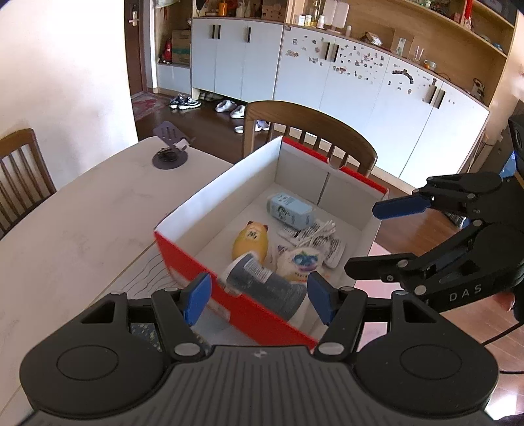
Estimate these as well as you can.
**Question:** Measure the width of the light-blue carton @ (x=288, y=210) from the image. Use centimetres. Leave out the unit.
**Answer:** 4.7

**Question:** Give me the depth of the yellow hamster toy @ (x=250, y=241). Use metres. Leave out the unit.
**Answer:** 0.323

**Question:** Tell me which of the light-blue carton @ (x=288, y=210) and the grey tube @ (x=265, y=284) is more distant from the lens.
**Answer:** light-blue carton

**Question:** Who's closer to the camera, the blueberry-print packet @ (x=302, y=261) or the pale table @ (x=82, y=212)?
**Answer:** blueberry-print packet

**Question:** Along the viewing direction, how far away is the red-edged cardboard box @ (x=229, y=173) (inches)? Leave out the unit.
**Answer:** 12.9

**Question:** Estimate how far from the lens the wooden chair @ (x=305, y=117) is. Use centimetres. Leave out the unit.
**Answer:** 69.5

